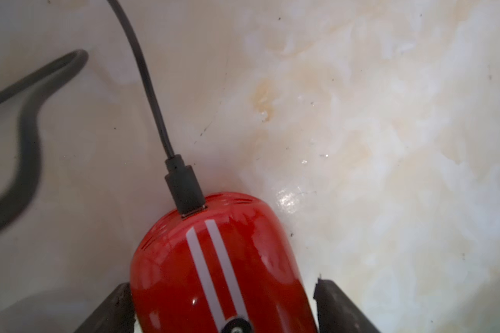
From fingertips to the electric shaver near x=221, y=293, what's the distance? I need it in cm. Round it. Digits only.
3
